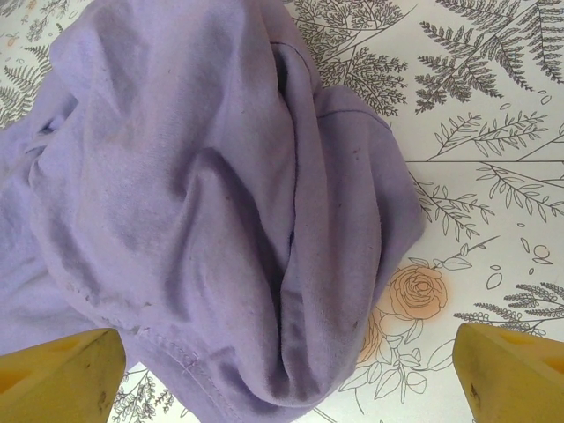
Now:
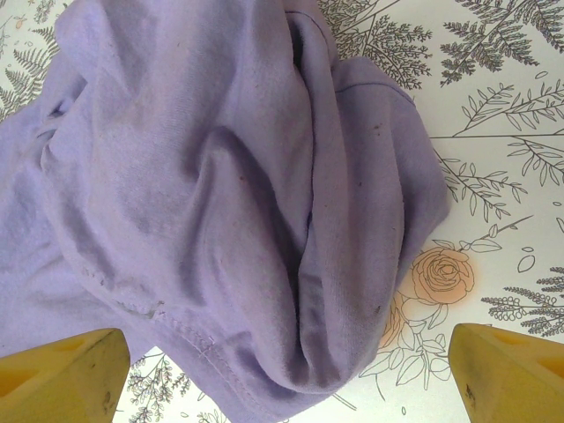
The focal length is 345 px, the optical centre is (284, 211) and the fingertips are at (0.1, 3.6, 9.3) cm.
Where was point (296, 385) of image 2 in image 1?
[277, 399]
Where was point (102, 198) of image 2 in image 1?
[90, 215]
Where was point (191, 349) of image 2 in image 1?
[175, 365]
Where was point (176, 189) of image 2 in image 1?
[164, 207]
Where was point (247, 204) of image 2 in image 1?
[232, 222]
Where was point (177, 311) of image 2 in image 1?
[162, 327]
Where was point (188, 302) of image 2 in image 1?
[173, 318]
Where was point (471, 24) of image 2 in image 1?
[442, 58]
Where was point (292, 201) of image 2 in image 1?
[275, 220]
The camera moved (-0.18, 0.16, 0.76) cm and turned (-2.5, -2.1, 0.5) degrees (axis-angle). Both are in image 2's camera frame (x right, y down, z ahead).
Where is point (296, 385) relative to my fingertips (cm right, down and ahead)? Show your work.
Same point in image 1: (277, 399)
Lens distortion: small
Corrected for the turn = (277, 399) rotated by (2.5, 2.1, -0.5) degrees = (291, 380)
Disparity in x = 291 - 296 = -5 px, too small to triangulate
Estimated depth: about 13.3 cm
Right of the camera = (x - centre x) * depth / focal length = (296 - 284) * 13.3 / 345 = 0.5 cm
Down from the camera = (y - centre y) * depth / focal length = (385 - 211) * 13.3 / 345 = 6.7 cm
From the fingertips = (right, down, depth) - fingertips = (0.5, 6.7, 13.3) - (0.1, 3.6, 9.3) = (0.4, 3.1, 4.0) cm
Is that point where the fingertips would close? no
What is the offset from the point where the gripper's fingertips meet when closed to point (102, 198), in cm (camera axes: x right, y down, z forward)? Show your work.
Same point in image 1: (90, 215)
Lens distortion: small
Corrected for the turn = (90, 215) rotated by (2.5, 2.1, -0.5) degrees = (106, 202)
Disparity in x = 106 - 102 = 4 px, too small to triangulate
Estimated depth: about 17.2 cm
Right of the camera = (x - centre x) * depth / focal length = (102 - 284) * 17.2 / 345 = -9.1 cm
Down from the camera = (y - centre y) * depth / focal length = (198 - 211) * 17.2 / 345 = -0.6 cm
From the fingertips = (right, down, depth) - fingertips = (-9.1, -0.6, 17.2) - (0.1, 3.6, 9.3) = (-9.2, -4.2, 7.9) cm
Is that point where the fingertips would close? no
